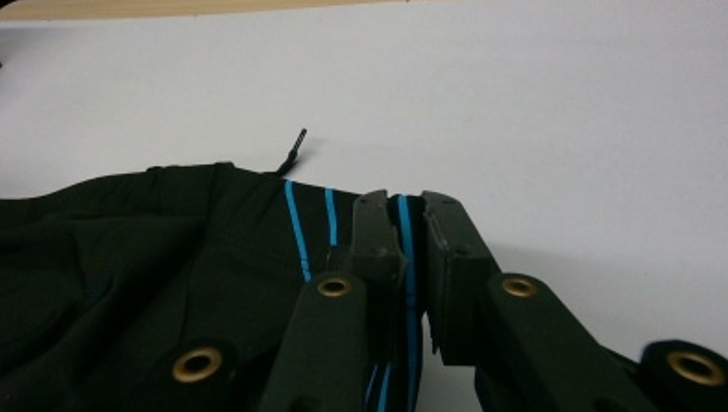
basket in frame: No.
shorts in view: Yes.
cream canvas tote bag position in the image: Cream canvas tote bag not found.
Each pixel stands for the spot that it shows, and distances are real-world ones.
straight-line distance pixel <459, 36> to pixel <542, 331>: 0.235 m.
